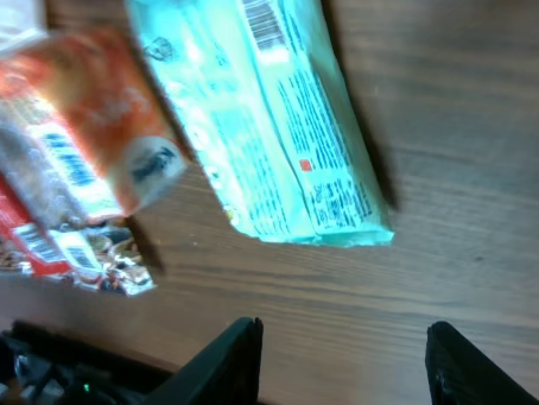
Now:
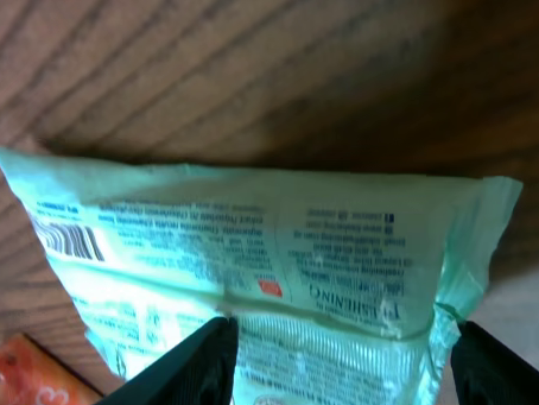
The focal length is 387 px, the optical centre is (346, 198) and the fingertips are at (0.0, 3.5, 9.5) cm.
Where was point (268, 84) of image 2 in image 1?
out of view
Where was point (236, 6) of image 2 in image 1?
out of view
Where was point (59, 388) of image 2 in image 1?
[140, 95]
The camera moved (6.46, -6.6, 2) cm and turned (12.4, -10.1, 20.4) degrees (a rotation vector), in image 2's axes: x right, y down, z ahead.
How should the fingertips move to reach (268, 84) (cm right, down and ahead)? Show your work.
Same point in image 1: out of view, so can't triangulate
Estimated depth ≈ 8.6 cm
Right of the camera = (x - centre x) * depth / focal length = (268 - 346) * 8.6 / 387 = -1.7 cm
Down from the camera = (y - centre y) * depth / focal length = (84 - 198) * 8.6 / 387 = -2.5 cm
Offset = (right, down, depth) - fingertips = (-1.7, -2.5, 8.6) - (0.0, 3.5, 9.5) = (-1.7, -6.0, -0.9) cm
Is that point where the fingertips would close? no
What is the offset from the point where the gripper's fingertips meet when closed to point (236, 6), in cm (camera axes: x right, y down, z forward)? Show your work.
Same point in image 1: out of view, so can't triangulate
Estimated depth ≈ 8.0 cm
Right of the camera = (x - centre x) * depth / focal length = (236 - 346) * 8.0 / 387 = -2.3 cm
Down from the camera = (y - centre y) * depth / focal length = (6 - 198) * 8.0 / 387 = -4.0 cm
Offset = (right, down, depth) - fingertips = (-2.3, -4.0, 8.0) - (0.0, 3.5, 9.5) = (-2.3, -7.5, -1.5) cm
Is that point where the fingertips would close? no
